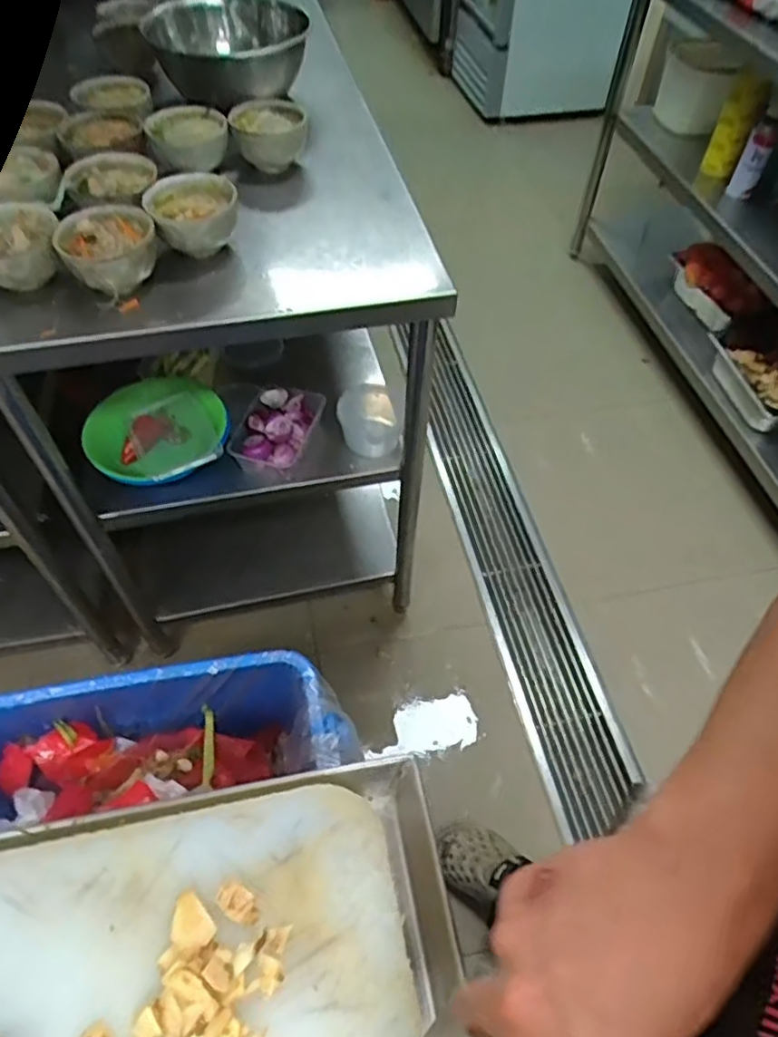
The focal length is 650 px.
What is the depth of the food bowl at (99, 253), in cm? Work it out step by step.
Edges: (52, 246), (158, 246)
Actual size ~ 12.5 cm
Apparent size = 158 - 52 = 106 px
Distance = focal length * actual size / apparent size = 650 * 12.5 / 106 = 76.7 cm
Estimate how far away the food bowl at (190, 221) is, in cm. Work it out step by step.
Edges: (142, 204), (239, 204)
Actual size ~ 12.2 cm
Apparent size = 239 - 142 = 97 px
Distance = focal length * actual size / apparent size = 650 * 12.2 / 97 = 81.8 cm
